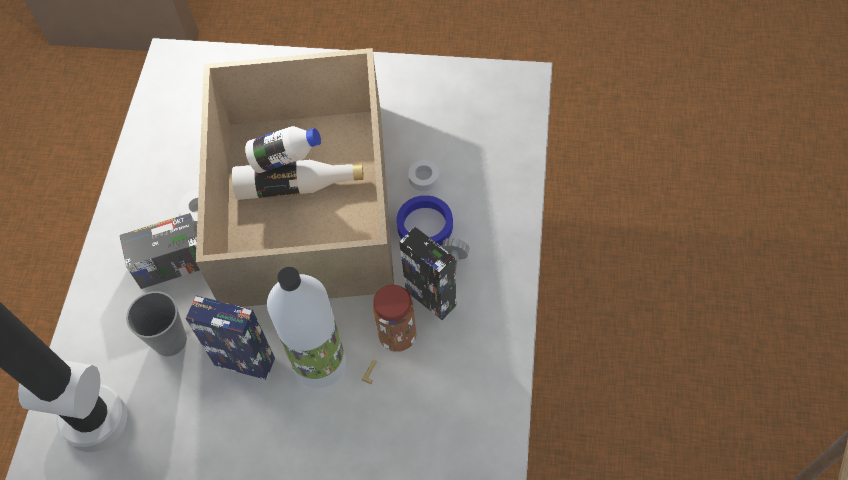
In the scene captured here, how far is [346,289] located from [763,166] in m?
1.44

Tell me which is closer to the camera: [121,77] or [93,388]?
[93,388]

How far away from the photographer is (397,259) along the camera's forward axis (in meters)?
1.65

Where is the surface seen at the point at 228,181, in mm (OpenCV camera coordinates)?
(-360, -108, 1738)

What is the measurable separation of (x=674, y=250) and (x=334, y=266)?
1.21m

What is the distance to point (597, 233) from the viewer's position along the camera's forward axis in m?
2.47

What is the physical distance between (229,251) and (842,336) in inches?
59.66

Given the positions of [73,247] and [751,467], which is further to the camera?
[73,247]

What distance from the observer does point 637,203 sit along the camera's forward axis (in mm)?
2507

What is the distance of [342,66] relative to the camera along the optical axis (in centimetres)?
169.0

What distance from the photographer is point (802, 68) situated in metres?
2.71

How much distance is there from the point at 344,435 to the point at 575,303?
102.0 centimetres

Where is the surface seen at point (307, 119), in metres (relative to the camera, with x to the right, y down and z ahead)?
(-0.223, -0.231, 1.808)

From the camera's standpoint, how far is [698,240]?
2.44 meters

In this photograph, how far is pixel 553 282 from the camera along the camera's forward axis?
2402 millimetres

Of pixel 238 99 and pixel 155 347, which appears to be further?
pixel 238 99

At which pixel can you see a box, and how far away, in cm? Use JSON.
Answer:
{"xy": [428, 272], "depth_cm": 147.2}

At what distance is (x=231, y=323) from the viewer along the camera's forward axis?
1.40m
